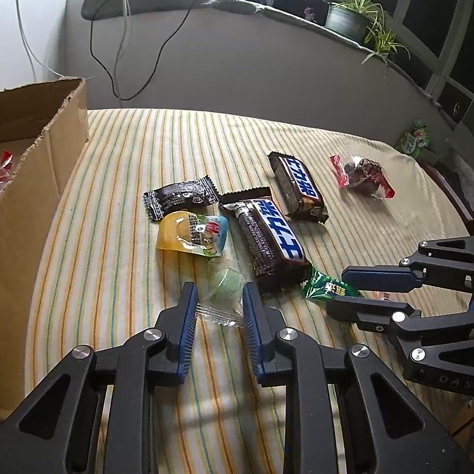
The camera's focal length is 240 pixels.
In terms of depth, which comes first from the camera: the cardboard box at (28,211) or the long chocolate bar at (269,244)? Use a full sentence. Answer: Looking at the cardboard box at (28,211) and the long chocolate bar at (269,244), what sits nearer the lens is the cardboard box.
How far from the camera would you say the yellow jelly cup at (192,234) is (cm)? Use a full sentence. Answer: In camera coordinates, the yellow jelly cup at (192,234) has a depth of 13cm.
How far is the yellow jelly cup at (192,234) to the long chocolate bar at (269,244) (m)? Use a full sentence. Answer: The actual distance between the yellow jelly cup at (192,234) and the long chocolate bar at (269,244) is close to 0.05m.
